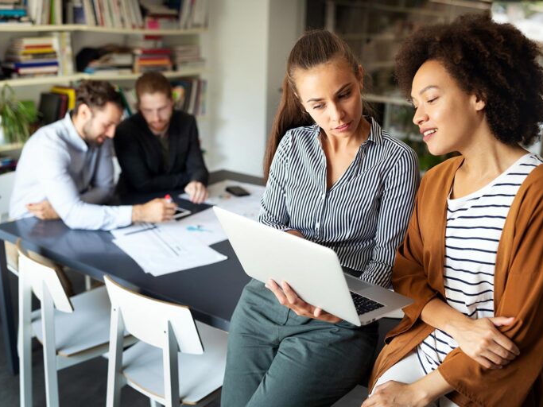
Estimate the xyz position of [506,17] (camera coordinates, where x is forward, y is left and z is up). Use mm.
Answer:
(4460, -1818, 1434)

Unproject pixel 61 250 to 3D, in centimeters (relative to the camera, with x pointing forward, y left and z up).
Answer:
(210, 75, -17)

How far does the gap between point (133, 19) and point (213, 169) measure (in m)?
1.47

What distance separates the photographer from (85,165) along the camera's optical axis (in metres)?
2.71

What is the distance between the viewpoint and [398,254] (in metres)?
1.47

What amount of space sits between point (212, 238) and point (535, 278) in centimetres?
133

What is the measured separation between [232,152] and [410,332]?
12.4 feet

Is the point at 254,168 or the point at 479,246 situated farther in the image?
the point at 254,168

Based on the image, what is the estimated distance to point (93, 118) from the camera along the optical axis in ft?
8.42

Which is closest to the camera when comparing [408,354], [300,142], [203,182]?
[408,354]

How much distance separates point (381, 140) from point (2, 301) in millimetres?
1800

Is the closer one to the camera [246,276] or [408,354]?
[408,354]

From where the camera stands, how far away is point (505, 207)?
1193 mm

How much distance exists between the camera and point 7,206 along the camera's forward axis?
2935mm

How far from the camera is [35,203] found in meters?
2.42

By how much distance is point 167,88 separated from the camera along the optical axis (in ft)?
9.34

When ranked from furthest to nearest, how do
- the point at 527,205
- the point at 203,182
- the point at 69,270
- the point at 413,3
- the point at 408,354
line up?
the point at 413,3, the point at 69,270, the point at 203,182, the point at 408,354, the point at 527,205

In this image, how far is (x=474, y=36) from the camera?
1.19 m

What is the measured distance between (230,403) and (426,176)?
2.53ft

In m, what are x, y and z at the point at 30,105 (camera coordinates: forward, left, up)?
(3.65, 1.49, 0.61)

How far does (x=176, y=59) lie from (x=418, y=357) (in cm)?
369

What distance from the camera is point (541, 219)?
3.69 ft

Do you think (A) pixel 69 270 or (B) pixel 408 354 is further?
(A) pixel 69 270
